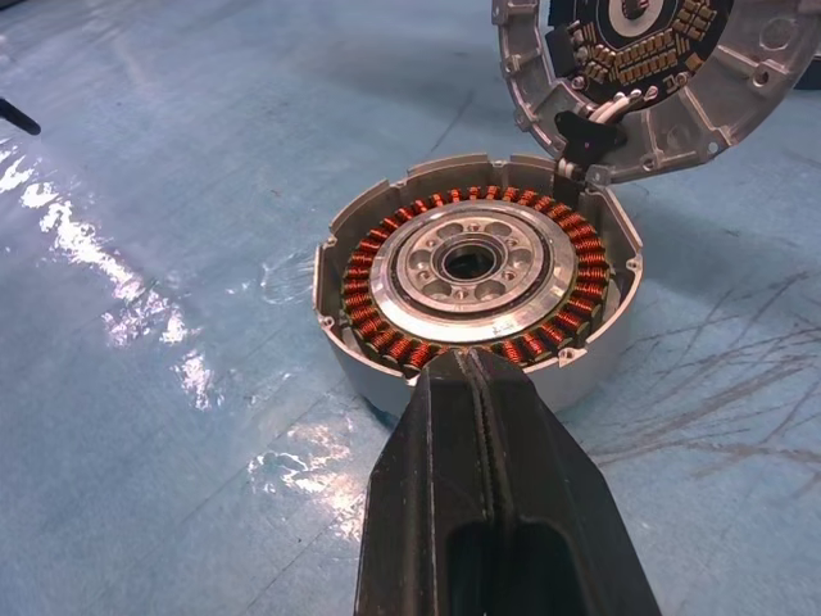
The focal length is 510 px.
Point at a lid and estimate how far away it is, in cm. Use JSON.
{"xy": [711, 64], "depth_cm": 12.3}
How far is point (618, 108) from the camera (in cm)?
14.6
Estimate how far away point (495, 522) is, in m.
0.06
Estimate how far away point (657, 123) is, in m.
0.14
